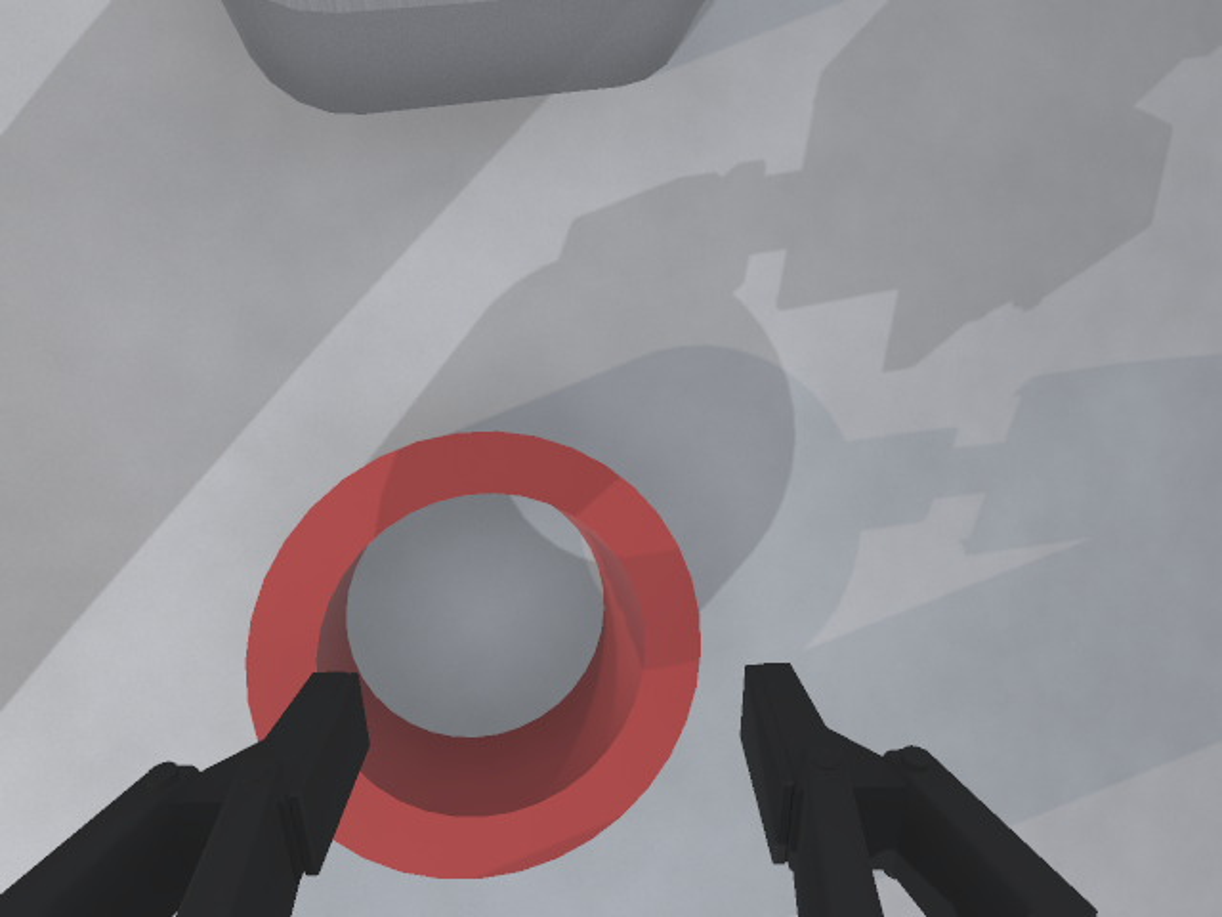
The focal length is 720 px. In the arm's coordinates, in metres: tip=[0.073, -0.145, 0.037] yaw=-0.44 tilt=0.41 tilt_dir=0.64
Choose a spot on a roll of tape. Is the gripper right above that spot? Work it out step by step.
Roll of tape: at (537, 763)
Spot straight below the gripper: (520, 623)
Gap right in the image ≈ 0.001 m
Gap up in the image ≈ -0.030 m
Image right, in the arm's axes = (cos(yaw), sin(yaw)) = (cos(-0.44), sin(-0.44)) = (0.905, -0.426)
Image up, in the arm's axes = (-sin(yaw), cos(yaw)) = (0.426, 0.905)
Move = gap right × image right + gap up × image up = 0.001 × (0.905, -0.426) + (-0.030) × (0.426, 0.905) = (-0.012, -0.028) m
Target = tip + move = (0.073, -0.145) + (-0.012, -0.028) = (0.061, -0.173) m
Distance to move = √((-0.012)² + (-0.028)²) = 0.030 m
Lined up (within 0.02 m)? 0.030 ≥ 0.02, so no
